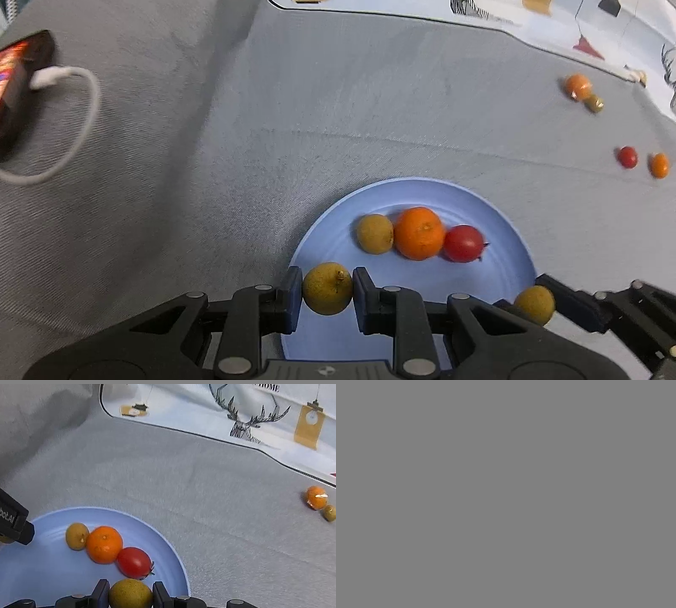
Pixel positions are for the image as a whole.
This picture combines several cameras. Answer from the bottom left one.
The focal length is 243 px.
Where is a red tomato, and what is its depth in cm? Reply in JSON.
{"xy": [134, 562], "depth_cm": 22.8}
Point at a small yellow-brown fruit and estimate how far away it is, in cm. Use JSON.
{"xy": [76, 536], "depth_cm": 24.7}
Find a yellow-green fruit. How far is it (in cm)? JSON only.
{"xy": [130, 603], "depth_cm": 12.5}
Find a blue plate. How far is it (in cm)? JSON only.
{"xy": [11, 571], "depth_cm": 22.7}
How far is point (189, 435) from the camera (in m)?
0.421
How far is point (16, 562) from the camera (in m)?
0.234
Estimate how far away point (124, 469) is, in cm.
35.1
